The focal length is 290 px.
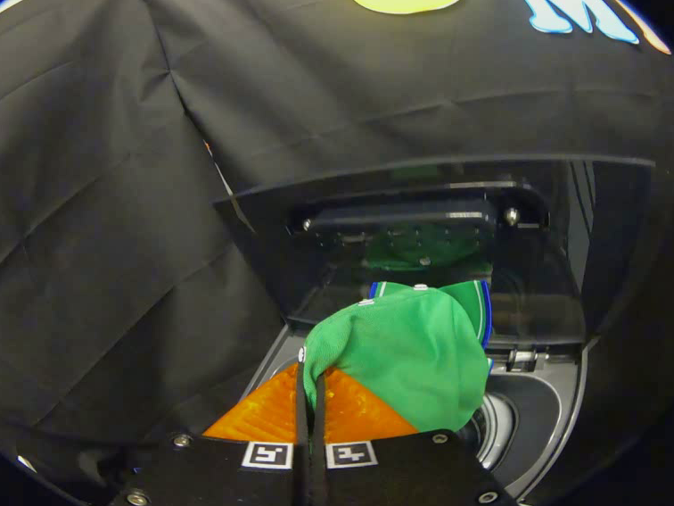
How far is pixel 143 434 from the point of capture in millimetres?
538

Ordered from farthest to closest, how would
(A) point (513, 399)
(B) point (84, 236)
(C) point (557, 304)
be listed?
1. (B) point (84, 236)
2. (A) point (513, 399)
3. (C) point (557, 304)

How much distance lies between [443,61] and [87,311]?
1.001 m

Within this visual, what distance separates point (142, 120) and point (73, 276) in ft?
1.422

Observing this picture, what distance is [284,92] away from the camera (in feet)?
1.857

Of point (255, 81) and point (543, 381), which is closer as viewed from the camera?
point (543, 381)

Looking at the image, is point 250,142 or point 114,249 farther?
point 250,142

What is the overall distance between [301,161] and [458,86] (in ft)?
1.414

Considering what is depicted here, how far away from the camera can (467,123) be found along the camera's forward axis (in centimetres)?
55.1

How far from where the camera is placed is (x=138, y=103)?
1.564 ft

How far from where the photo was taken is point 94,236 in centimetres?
46.4

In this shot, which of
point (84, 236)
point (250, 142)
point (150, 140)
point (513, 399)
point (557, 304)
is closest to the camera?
point (557, 304)

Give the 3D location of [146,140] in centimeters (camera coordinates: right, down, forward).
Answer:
(-43.2, -29.4, 51.8)

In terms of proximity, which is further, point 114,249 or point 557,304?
point 114,249

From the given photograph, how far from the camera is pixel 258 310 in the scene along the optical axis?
0.832 meters

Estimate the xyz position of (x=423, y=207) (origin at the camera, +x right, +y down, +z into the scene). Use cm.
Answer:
(6.1, -3.6, 19.7)

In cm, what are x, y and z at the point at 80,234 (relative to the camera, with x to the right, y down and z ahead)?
(-53.3, -4.0, 43.6)

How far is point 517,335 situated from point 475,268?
103mm

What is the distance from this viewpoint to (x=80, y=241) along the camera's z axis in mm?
437

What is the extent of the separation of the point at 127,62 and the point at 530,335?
94.7 centimetres

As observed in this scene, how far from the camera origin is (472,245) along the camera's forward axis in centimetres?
20.2

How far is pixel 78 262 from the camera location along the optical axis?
437mm

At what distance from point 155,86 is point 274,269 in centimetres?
62.8
